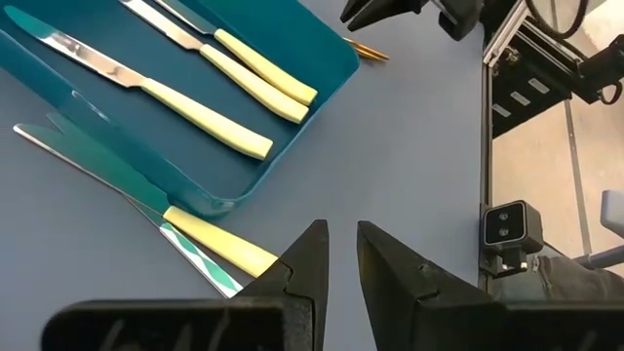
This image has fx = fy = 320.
planar end effector move to the cream-handled knife seen at [271, 97]: Left 4.9 centimeters; up 2.7 centimeters.
the cream-handled knife seen at [271, 97] forward distance from tips along the approach axis: 19.0 centimeters.
the teal rectangular plastic tray seen at [207, 175] lateral offset from the gripper axis: Left 9.2 centimeters.
the teal rectangular plastic tray seen at [207, 175] offset from the fingertips along pointing direction: 12.9 centimeters.
